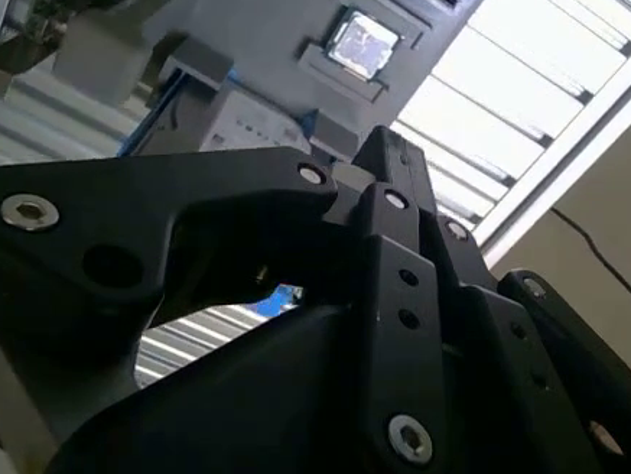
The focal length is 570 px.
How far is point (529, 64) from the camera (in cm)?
36.7
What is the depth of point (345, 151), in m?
0.356
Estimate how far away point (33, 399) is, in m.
0.062
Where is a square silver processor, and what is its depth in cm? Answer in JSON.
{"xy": [361, 46], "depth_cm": 34.0}
